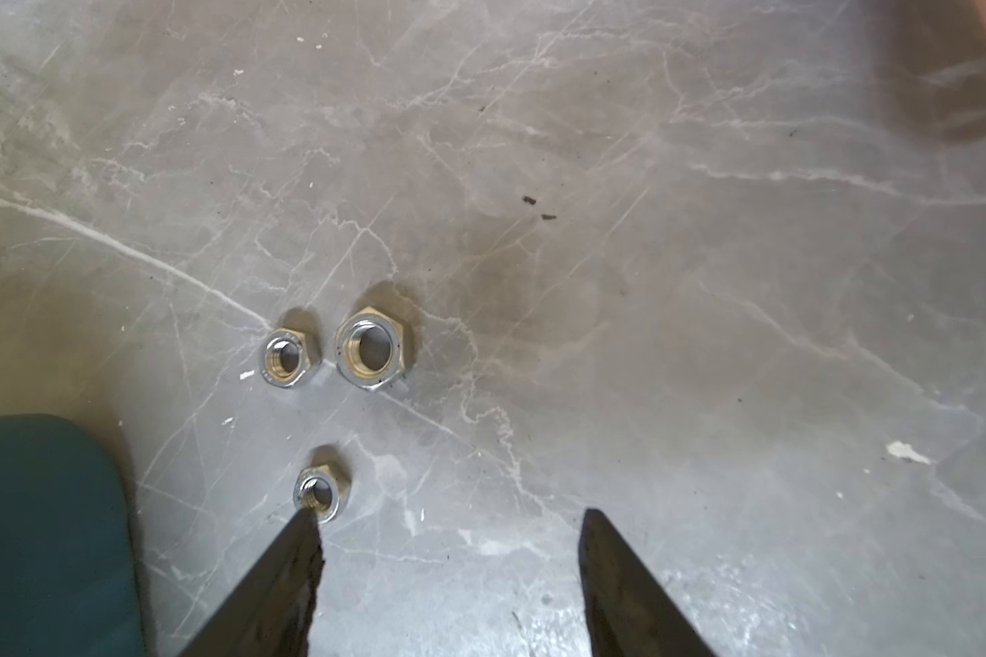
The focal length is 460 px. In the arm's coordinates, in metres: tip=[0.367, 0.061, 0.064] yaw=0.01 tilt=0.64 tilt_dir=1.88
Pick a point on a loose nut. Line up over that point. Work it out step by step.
Loose nut: at (321, 491)
Going straight down, the gripper lands at: (477, 460)
Offset right in the image ~ -0.055 m
Offset up in the image ~ -0.012 m
Image right, in the arm's axes = (cos(yaw), sin(yaw)) = (cos(0.01), sin(0.01)) = (1.000, 0.010)
Image up, in the arm's axes = (-sin(yaw), cos(yaw)) = (-0.010, 1.000)
Move = offset right * image right + offset up * image up = -0.055 * (1.000, 0.010) + (-0.012) * (-0.010, 1.000) = (-0.055, -0.013) m
Target = tip + move = (0.367, 0.061) + (-0.055, -0.013) = (0.312, 0.048) m
Length of the move = sqrt((-0.055)**2 + (-0.013)**2) = 0.057 m
Already lined up (within 0.02 m)? 0.057 >= 0.02, so no
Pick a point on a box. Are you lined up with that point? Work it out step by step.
Box: at (22, 496)
Going straight down, the gripper lands at: (477, 460)
Offset right in the image ~ -0.136 m
Offset up in the image ~ -0.009 m
Image right, in the arm's axes = (cos(yaw), sin(yaw)) = (cos(0.01), sin(0.01)) = (1.000, 0.010)
Image up, in the arm's axes = (-sin(yaw), cos(yaw)) = (-0.010, 1.000)
Move = offset right * image right + offset up * image up = -0.136 * (1.000, 0.010) + (-0.009) * (-0.010, 1.000) = (-0.136, -0.010) m
Target = tip + move = (0.367, 0.061) + (-0.136, -0.010) = (0.231, 0.051) m
Length of the move = sqrt((-0.136)**2 + (-0.010)**2) = 0.136 m
Lined up (within 0.02 m)? 0.136 >= 0.02, so no
